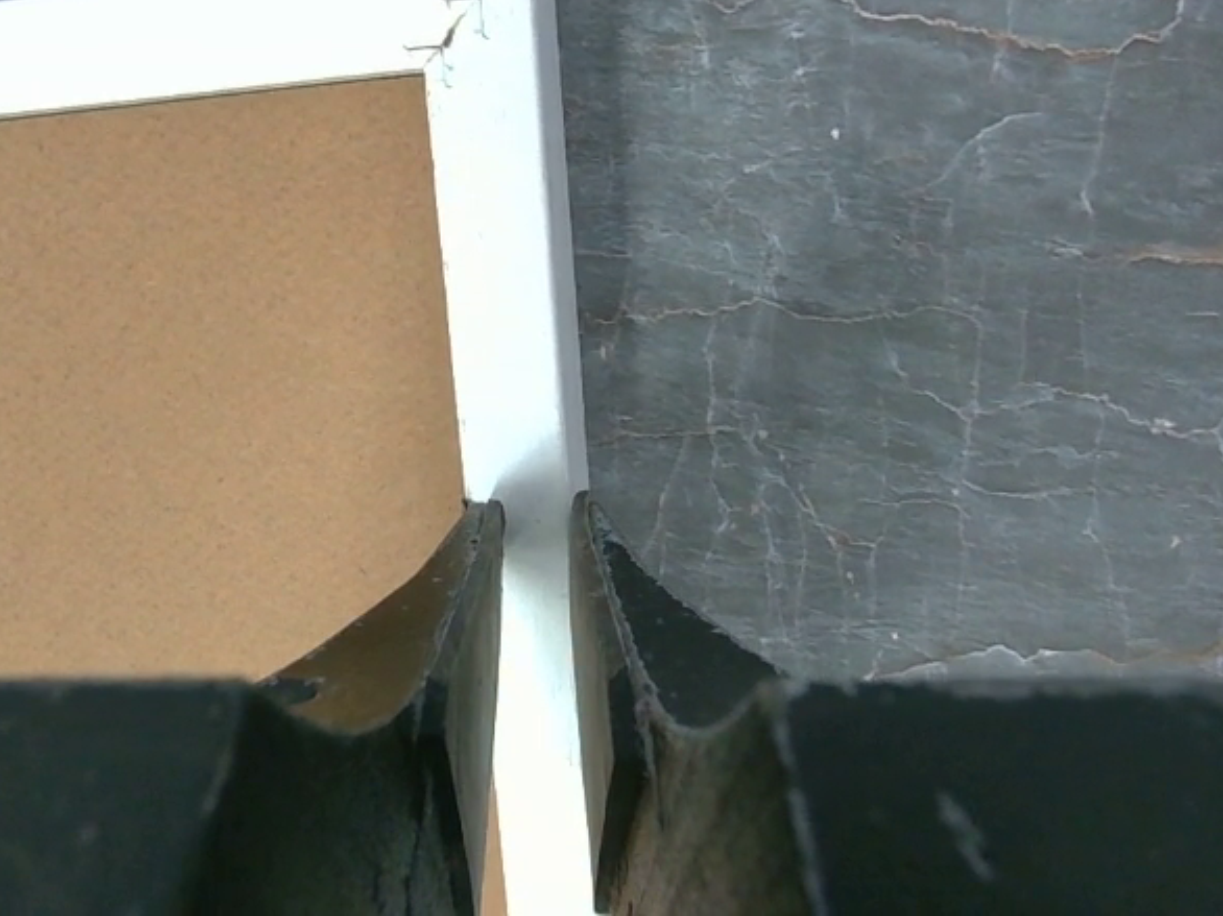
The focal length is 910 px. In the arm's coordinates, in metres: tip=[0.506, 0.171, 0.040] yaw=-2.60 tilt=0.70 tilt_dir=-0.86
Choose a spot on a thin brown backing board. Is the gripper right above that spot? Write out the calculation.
Thin brown backing board: pixel (59, 416)
Going straight down, the gripper lands at: (537, 514)
Offset right in the picture ≈ -0.091 m
Offset up in the picture ≈ 0.013 m
Picture right, in the arm's axes = (cos(yaw), sin(yaw)) = (cos(-2.60), sin(-2.60)) = (-0.857, -0.516)
Picture up, in the arm's axes = (-sin(yaw), cos(yaw)) = (0.516, -0.857)
Move = offset right · picture right + offset up · picture up = -0.091 · (-0.857, -0.516) + 0.013 · (0.516, -0.857) = (0.085, 0.036) m
Goal = tip + move = (0.506, 0.171) + (0.085, 0.036) = (0.591, 0.207) m
Distance to move = √(0.085² + 0.036²) = 0.092 m
Lined up (within 0.02 m)? 0.092 ≥ 0.02, so no
